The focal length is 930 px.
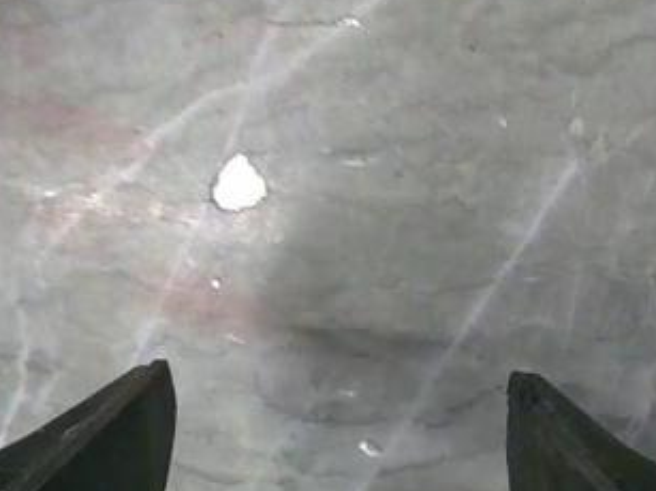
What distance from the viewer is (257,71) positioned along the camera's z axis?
0.521 feet

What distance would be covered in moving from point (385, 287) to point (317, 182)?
0.072ft

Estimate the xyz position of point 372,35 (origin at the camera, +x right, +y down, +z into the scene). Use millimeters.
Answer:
(7, -34, 151)

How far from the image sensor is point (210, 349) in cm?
17.7

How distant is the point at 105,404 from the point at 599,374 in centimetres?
8.3

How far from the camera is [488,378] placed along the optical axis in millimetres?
163

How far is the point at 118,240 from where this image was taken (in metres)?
0.176

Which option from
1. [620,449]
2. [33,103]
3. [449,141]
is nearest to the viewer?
[620,449]

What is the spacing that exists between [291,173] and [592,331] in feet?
0.191

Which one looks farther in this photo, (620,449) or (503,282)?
(503,282)

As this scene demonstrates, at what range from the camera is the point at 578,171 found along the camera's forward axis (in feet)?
0.486

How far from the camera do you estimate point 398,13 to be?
0.149m

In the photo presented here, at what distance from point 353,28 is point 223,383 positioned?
72mm

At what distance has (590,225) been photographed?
0.150 metres

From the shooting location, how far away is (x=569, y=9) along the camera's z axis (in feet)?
0.464

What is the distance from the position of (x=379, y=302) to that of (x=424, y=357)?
1.3 cm

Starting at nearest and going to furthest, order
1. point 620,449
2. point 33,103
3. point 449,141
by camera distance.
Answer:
1. point 620,449
2. point 449,141
3. point 33,103

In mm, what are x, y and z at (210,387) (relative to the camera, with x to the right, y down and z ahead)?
(-23, 28, 180)

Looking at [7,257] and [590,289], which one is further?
[7,257]

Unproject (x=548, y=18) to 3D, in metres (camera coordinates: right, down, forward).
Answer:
(0.034, -0.035, 0.143)

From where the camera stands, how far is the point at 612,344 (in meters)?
0.155
